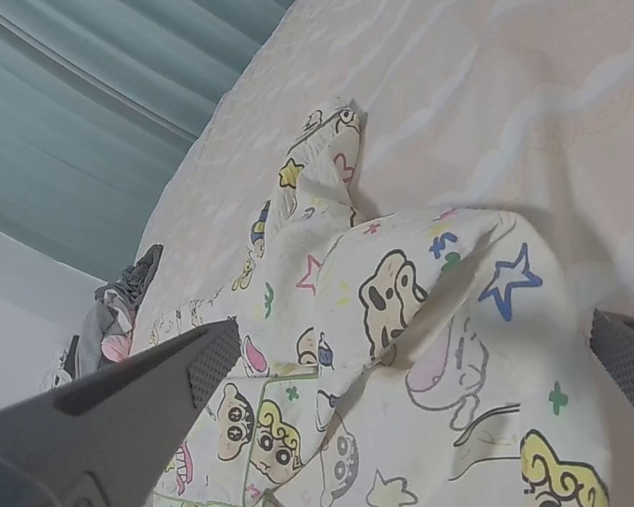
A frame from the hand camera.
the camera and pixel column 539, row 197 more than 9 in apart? Nope
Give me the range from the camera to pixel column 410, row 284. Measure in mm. About 146 mm
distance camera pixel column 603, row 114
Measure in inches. About 4.4 in
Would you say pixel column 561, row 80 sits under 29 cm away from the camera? Yep
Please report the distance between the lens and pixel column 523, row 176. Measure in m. About 0.136 m
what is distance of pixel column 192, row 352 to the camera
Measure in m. About 0.090 m
